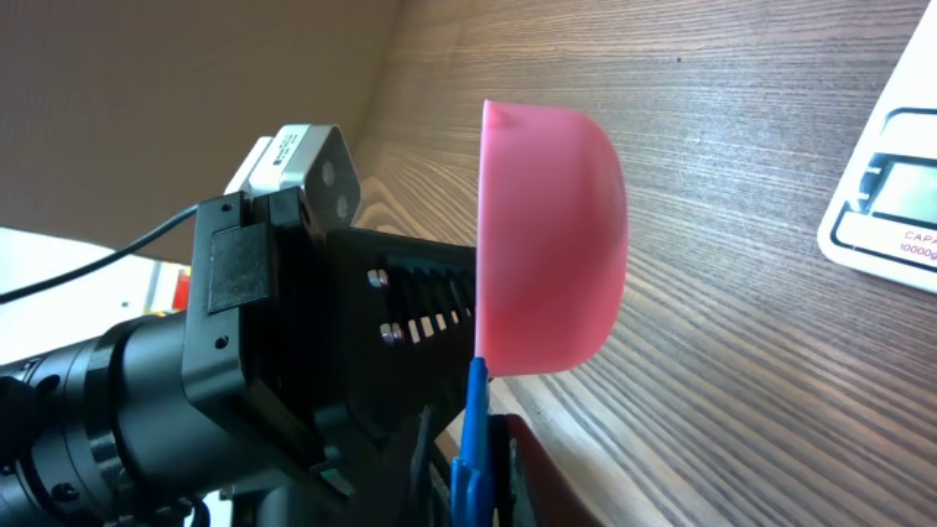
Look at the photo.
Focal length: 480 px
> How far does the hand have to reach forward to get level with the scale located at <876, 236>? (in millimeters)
99 millimeters
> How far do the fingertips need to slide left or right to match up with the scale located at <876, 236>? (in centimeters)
Right: 15.9 centimeters
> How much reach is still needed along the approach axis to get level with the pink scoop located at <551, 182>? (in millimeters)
33 millimeters
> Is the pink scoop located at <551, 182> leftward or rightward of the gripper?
Right
